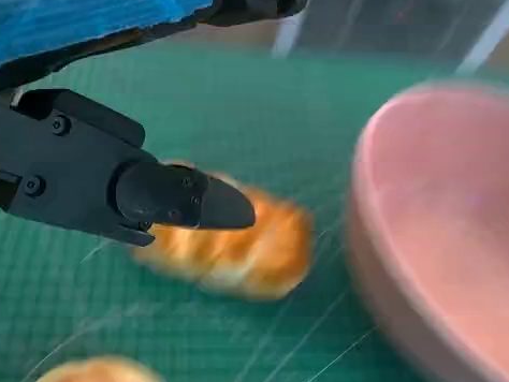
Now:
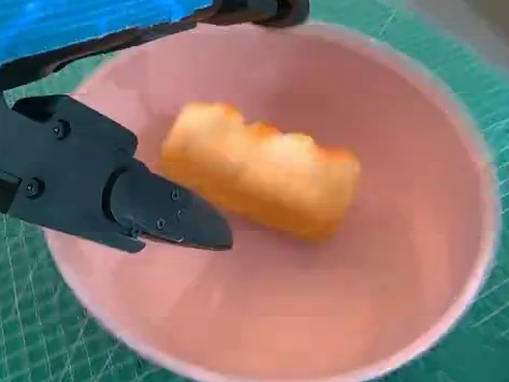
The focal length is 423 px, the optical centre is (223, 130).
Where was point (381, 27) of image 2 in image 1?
out of view
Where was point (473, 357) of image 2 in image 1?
out of view
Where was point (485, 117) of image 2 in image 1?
out of view
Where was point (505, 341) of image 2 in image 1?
out of view
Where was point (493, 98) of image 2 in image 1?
out of view
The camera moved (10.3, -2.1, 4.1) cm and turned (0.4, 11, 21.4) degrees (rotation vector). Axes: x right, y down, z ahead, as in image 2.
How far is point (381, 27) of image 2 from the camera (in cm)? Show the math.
Match in image 1: out of view, so can't triangulate
Estimated depth: about 42.1 cm
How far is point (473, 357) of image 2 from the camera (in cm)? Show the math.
Match in image 1: out of view, so can't triangulate
Estimated depth: about 21.6 cm
